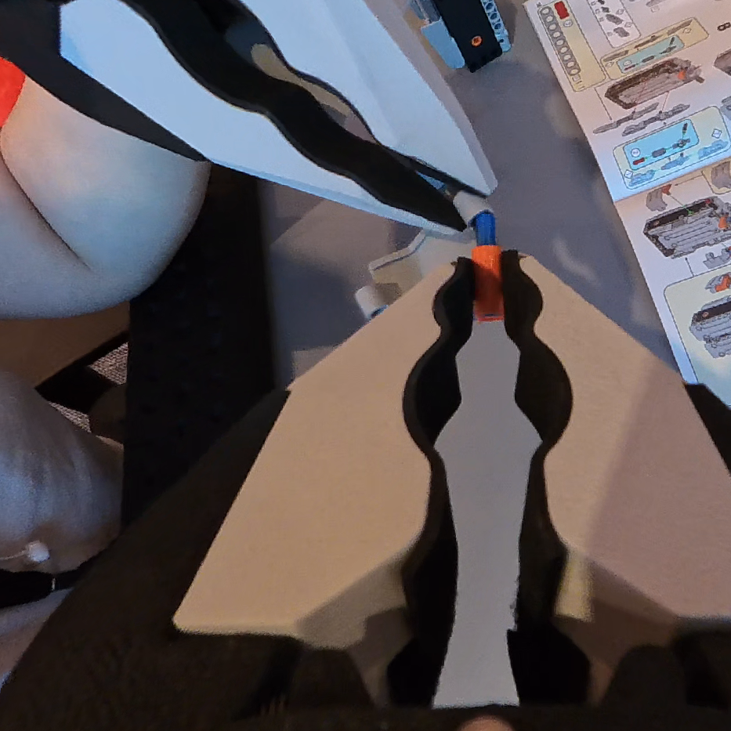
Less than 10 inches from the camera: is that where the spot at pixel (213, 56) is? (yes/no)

Yes

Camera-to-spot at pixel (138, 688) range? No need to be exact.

It's about 3 inches away.

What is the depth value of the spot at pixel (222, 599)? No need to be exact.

Somewhere near 3 inches.

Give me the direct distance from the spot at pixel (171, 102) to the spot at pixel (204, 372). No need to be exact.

Around 10 inches, point to point.

